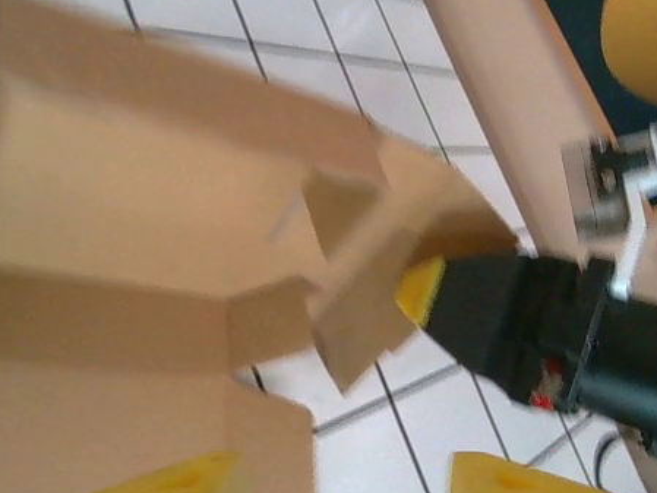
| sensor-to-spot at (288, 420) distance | 31.6 cm |
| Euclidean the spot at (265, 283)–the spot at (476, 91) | 45.7 cm |
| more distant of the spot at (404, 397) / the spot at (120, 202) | the spot at (404, 397) |
